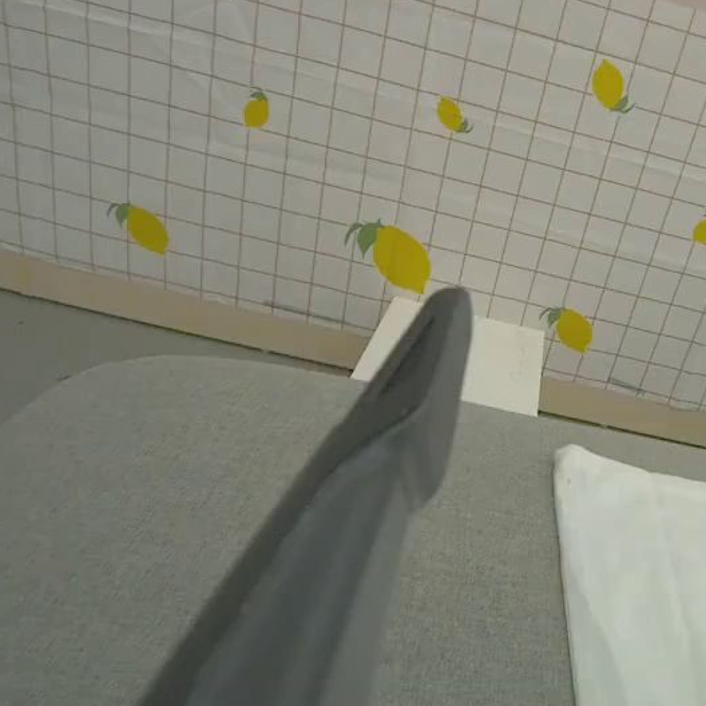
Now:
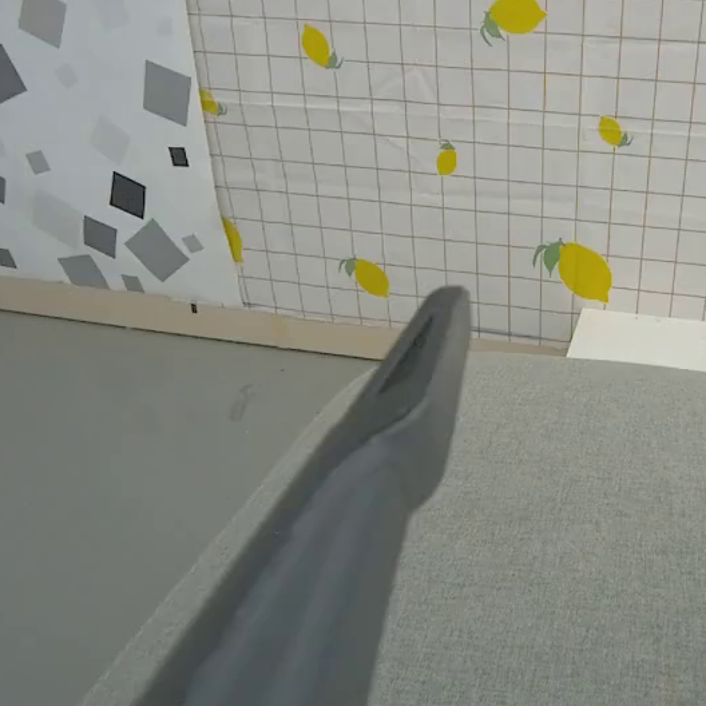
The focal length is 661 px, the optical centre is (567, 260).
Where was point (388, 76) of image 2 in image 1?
[197, 2]
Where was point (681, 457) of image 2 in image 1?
[446, 532]
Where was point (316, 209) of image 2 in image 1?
[88, 140]
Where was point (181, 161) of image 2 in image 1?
out of view
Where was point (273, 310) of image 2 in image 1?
[20, 251]
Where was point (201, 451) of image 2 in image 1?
out of view
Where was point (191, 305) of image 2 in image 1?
out of view
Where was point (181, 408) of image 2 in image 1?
out of view
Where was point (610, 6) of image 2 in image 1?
out of view
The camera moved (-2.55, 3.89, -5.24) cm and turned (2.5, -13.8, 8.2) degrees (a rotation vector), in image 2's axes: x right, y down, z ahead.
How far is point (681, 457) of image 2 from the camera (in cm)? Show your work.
In image 1: (446, 532)
Lens distortion: small
With the camera's turn undone = (446, 532) rotated by (-2.5, 13.8, -8.2) degrees = (648, 567)
Shift in y = 567 - 457 = 110 px
Pixels from centre = 567 - 260 = 307 px
Depth = (focal length * move down - pixels from centre * move ahead) / shift = (661 * 3.89 - 307 * (-5.24)) / 110 = (2571.29 - (-1608.68)) / 110 = 4179.97 / 110 = 38.0 cm
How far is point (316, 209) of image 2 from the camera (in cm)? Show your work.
In image 1: (88, 140)
Lens distortion: too large to triangulate
Depth: about 102.7 cm
